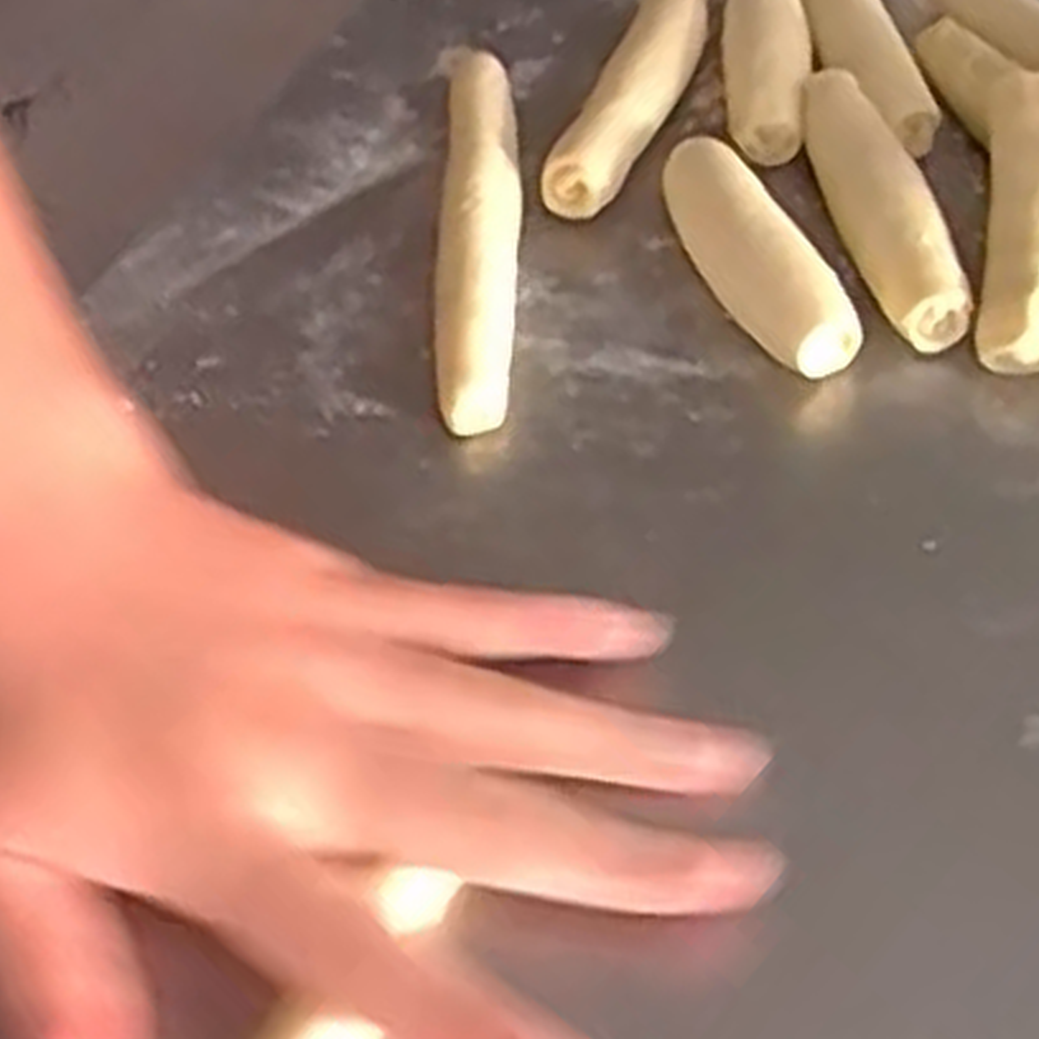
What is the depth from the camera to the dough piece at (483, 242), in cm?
48.3
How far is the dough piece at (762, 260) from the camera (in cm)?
46.9
